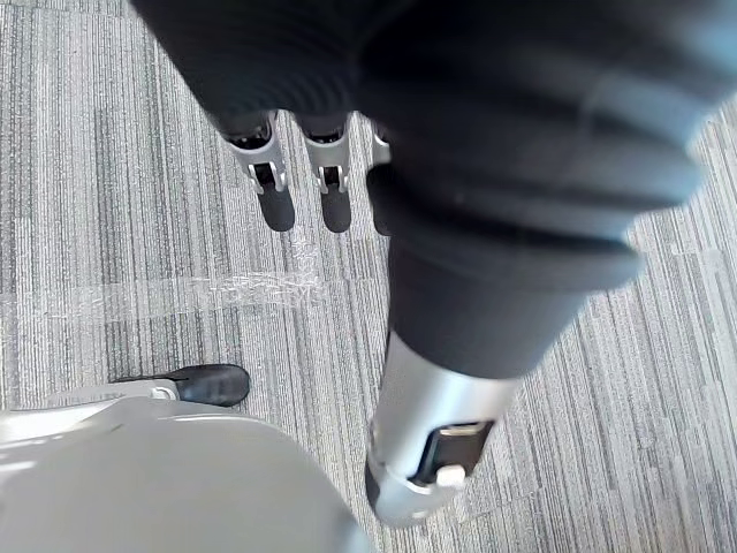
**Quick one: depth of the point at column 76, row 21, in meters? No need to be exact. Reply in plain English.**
Measured from the camera, the point at column 76, row 21 is 0.53 m away.

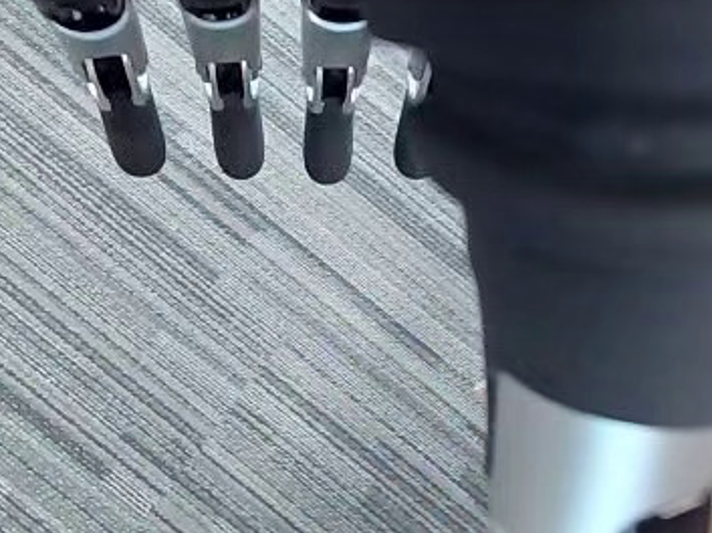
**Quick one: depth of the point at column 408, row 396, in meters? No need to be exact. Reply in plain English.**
Measured from the camera, the point at column 408, row 396 is 0.63 m away.

